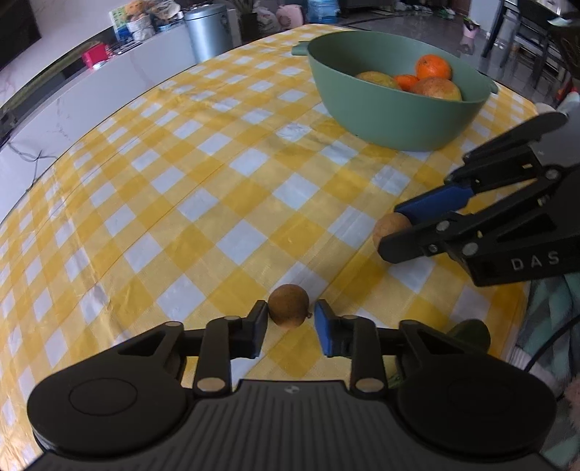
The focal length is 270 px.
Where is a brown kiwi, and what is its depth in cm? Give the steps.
Pixel: (289, 306)
Opposite edges: (285, 284), (292, 327)
Apparent span = √((292 − 285)² + (327 − 284)²) = 44 px
True span ≈ 2.5 cm
Depth = focal length × true span ÷ apparent span = 270 × 2.5 ÷ 44 = 15.3 cm
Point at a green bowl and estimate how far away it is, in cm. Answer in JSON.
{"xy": [362, 108], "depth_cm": 20.0}
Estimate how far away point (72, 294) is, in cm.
18.2
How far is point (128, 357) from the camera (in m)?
0.062
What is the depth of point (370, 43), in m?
0.272
